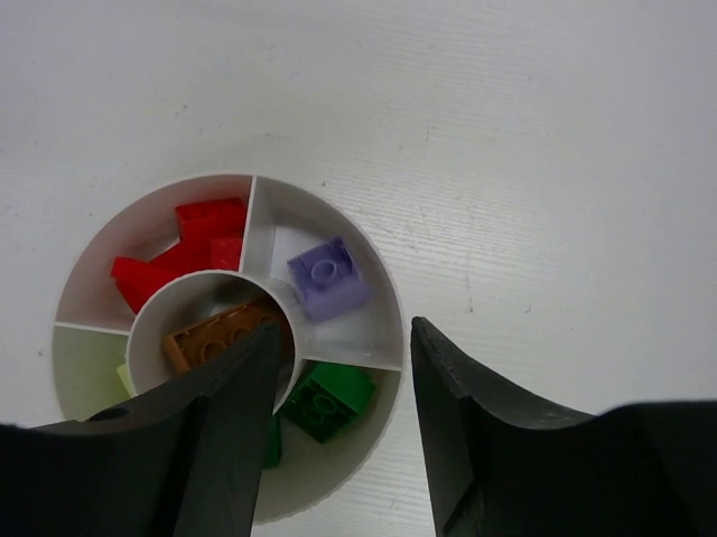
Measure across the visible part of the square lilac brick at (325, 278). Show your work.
Actual size ≈ 4.1 cm
Endpoints: (312, 250), (343, 313)
Apparent size = √((343 - 312)² + (313 - 250)²) = 70 px
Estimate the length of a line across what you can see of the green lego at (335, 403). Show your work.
Actual size ≈ 3.1 cm
Endpoints: (307, 377), (352, 419)
Apparent size = √((352 - 307)² + (419 - 377)²) = 62 px
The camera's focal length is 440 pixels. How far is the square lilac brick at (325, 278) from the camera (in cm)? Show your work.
Distance from the camera = focal length × actual size / apparent size = 440 × 4.1 / 70 = 25.8 cm
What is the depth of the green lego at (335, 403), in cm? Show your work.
Distance from the camera = focal length × actual size / apparent size = 440 × 3.1 / 62 = 22.0 cm
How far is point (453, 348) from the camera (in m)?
0.112
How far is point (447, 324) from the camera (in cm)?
28.2
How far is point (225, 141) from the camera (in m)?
0.281
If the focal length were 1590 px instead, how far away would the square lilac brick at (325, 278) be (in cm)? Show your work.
Distance from the camera = focal length × actual size / apparent size = 1590 × 4.1 / 70 = 93.1 cm
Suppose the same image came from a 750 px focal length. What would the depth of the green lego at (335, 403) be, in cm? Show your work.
Distance from the camera = focal length × actual size / apparent size = 750 × 3.1 / 62 = 37.5 cm
